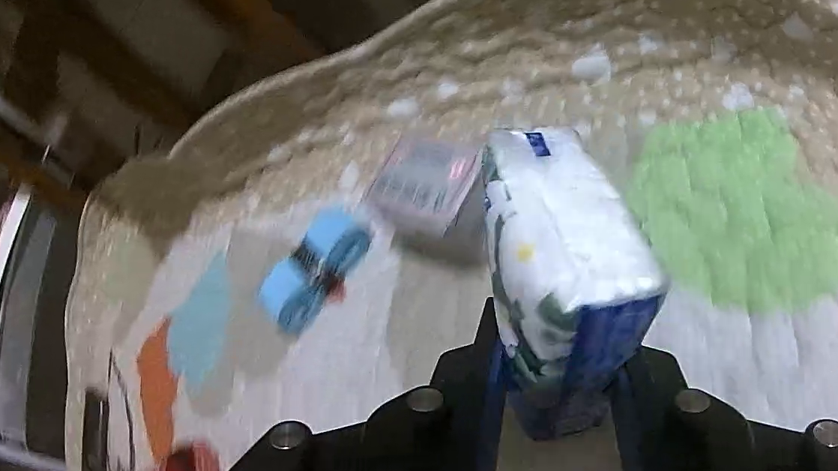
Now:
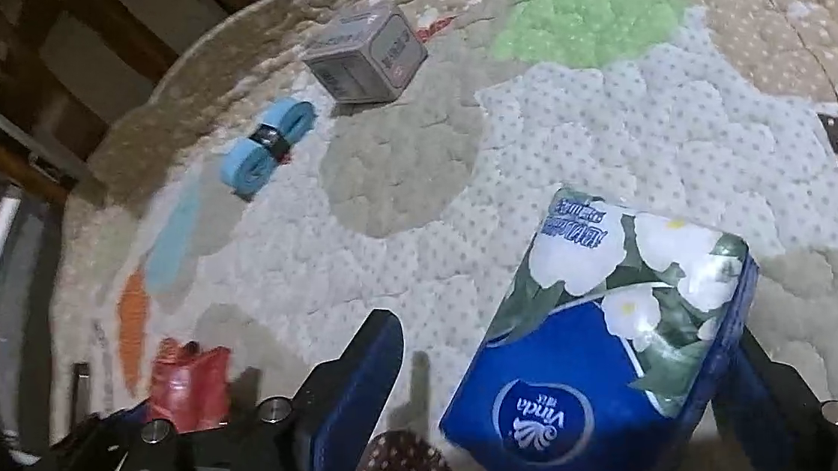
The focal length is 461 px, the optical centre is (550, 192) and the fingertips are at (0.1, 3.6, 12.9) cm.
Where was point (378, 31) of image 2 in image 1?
[466, 197]
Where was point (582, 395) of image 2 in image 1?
out of view
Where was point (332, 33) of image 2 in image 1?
[401, 170]
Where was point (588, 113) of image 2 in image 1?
[732, 380]
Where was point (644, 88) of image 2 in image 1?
[797, 360]
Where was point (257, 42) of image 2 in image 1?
[294, 114]
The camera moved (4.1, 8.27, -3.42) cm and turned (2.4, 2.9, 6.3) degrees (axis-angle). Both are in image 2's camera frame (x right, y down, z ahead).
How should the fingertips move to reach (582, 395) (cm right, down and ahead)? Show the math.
Match in image 1: out of view, so can't triangulate
Estimated depth ≈ 8.5 cm
Right of the camera ≈ 0.6 cm
Down from the camera ≈ 4.1 cm
From the fingertips = (right, down, depth) − fingertips = (0.6, 4.1, 8.5) − (0.1, 3.6, 12.9) = (0.5, 0.5, -4.4) cm
Between the fingers? maybe
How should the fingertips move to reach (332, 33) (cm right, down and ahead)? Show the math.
Match in image 1: (401, 170)
Lens distortion: too large to triangulate
Estimated depth ≈ 19.6 cm
Right of the camera ≈ -10.6 cm
Down from the camera ≈ -7.7 cm
From the fingertips = (right, down, depth) − fingertips = (-10.6, -7.7, 19.6) − (0.1, 3.6, 12.9) = (-10.7, -11.3, 6.7) cm
Between the fingers? no
